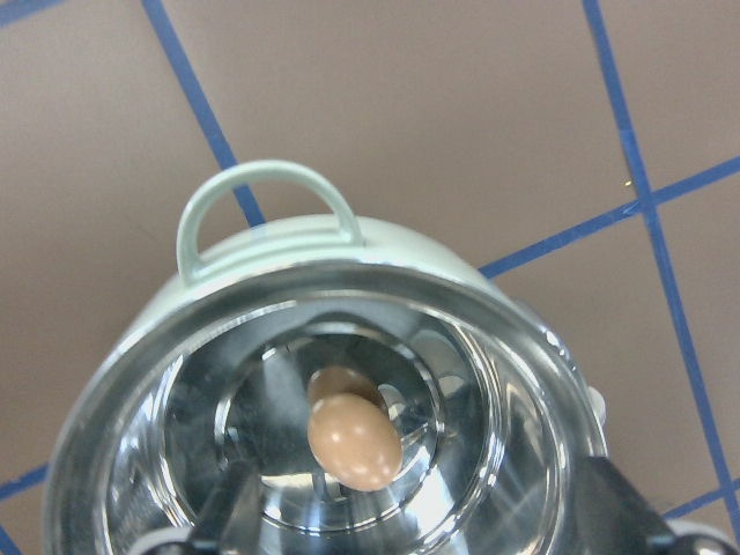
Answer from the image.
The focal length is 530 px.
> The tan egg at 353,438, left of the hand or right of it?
left
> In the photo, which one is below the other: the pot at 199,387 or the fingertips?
the fingertips
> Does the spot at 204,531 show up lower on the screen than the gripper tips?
yes
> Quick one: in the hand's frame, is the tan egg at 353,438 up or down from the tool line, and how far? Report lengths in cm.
3 down
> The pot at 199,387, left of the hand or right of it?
left
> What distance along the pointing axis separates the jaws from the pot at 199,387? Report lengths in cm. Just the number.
13
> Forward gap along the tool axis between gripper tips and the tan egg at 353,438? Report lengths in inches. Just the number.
4
